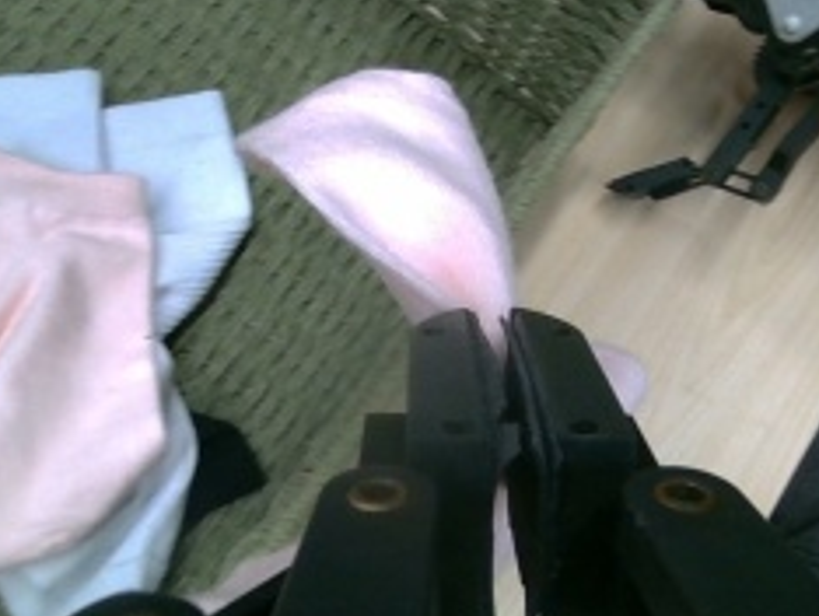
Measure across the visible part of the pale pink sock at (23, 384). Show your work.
Real size ~ 14.3 cm
Endpoints: (3, 156), (39, 554)
Size in pixels = sqrt((39 - 3)**2 + (554 - 156)**2) = 400 px
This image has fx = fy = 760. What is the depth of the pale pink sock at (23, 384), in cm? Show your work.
Depth = focal length * real size / size in pixels = 760 * 14.3 / 400 = 27.2 cm
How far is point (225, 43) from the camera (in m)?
0.332
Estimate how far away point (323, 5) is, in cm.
34.5
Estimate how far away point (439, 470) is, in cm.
8.0
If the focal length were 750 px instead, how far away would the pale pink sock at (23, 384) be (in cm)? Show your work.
Depth = focal length * real size / size in pixels = 750 * 14.3 / 400 = 26.8 cm
